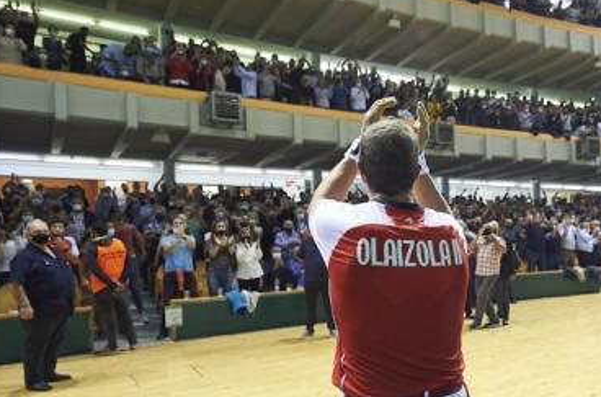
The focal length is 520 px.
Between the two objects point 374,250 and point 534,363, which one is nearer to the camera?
point 374,250

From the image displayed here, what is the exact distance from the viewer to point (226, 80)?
43.7 feet

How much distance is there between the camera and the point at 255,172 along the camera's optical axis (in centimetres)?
1775

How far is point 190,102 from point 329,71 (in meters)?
5.41

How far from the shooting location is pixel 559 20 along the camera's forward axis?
20057 millimetres

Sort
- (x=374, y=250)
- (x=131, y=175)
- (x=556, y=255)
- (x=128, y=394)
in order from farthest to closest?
(x=131, y=175) > (x=556, y=255) > (x=128, y=394) > (x=374, y=250)

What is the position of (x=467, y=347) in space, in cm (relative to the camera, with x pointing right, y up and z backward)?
(226, -199, -714)

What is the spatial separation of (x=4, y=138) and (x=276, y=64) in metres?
7.16

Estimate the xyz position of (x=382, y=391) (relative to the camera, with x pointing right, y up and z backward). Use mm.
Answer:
(211, -487, -1354)

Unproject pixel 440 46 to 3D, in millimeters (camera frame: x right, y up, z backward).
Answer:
(5034, 5487, -18430)

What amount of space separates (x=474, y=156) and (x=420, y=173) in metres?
17.0

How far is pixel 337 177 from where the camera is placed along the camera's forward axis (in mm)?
1642

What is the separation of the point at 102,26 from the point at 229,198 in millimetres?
6991

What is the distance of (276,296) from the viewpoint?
8.96m

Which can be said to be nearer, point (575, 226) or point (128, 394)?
point (128, 394)

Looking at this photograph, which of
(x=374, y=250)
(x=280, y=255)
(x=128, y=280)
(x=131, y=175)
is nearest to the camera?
(x=374, y=250)

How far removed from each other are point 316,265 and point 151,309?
370 centimetres

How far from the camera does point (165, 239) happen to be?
8.49 meters

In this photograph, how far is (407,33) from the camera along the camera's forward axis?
679 inches

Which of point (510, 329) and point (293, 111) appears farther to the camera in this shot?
point (293, 111)

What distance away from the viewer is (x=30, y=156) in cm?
1429

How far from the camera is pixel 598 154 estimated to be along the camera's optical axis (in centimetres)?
1975

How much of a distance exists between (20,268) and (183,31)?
12.2 m
